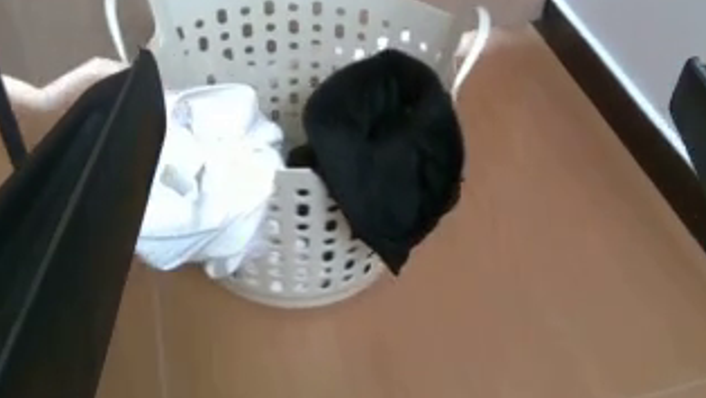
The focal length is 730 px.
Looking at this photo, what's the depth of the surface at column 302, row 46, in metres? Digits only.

1.089

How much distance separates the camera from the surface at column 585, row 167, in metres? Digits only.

1.272

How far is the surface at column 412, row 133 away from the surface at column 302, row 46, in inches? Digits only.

14.8

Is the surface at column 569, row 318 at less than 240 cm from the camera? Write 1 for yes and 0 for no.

1

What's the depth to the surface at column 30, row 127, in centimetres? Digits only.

125.4

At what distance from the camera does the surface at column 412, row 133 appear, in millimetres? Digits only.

780

